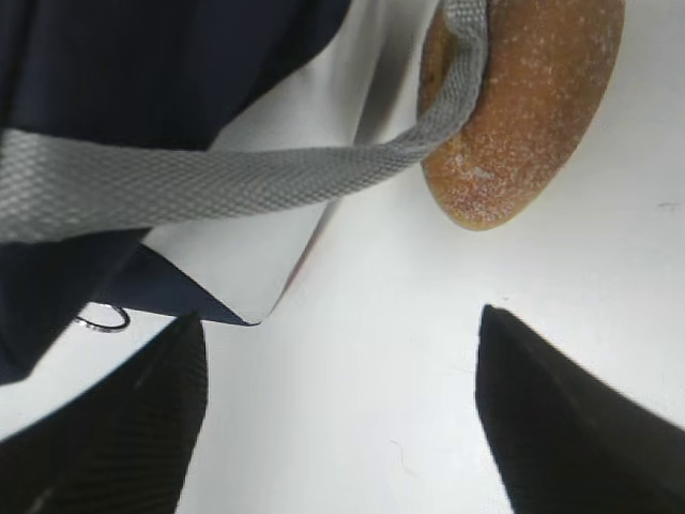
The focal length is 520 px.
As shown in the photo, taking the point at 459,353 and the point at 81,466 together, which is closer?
the point at 81,466

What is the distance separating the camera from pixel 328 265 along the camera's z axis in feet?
0.897

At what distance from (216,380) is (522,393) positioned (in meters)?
0.241

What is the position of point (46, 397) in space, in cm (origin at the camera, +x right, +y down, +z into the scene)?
(-20.3, 10.9, 36.0)

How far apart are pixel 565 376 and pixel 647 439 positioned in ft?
0.062

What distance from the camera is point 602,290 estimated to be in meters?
0.223

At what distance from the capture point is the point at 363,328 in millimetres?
267

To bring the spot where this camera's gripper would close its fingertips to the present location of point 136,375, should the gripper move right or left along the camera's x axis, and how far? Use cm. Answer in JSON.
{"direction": "left", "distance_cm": 3.4}

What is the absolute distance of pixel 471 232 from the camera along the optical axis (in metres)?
0.243

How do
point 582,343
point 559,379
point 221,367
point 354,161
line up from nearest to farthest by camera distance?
point 559,379
point 354,161
point 582,343
point 221,367

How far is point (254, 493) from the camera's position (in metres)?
0.297

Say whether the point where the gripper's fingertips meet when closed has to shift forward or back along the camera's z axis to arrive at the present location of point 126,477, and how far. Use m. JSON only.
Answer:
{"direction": "back", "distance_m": 0.042}

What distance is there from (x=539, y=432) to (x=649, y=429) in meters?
0.019

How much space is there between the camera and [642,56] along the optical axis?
0.215 metres

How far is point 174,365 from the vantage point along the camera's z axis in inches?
3.88

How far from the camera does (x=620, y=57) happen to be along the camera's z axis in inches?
8.58

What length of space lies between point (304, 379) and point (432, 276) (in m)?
0.091

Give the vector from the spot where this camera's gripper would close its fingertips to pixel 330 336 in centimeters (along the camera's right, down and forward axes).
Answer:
(-0.7, 2.6, 15.3)

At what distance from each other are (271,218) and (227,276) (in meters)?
0.031

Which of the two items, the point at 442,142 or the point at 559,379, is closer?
the point at 559,379

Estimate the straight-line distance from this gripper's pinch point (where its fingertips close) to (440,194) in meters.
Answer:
0.096

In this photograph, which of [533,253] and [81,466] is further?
[533,253]

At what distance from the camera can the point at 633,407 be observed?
80 mm

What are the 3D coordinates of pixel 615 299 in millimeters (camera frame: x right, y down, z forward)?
(113, 26, 221)

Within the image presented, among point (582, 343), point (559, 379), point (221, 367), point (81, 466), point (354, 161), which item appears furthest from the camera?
point (221, 367)

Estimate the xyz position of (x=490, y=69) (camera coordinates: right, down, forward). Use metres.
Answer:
(0.048, -0.056, 0.176)

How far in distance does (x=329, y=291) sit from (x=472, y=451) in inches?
4.02
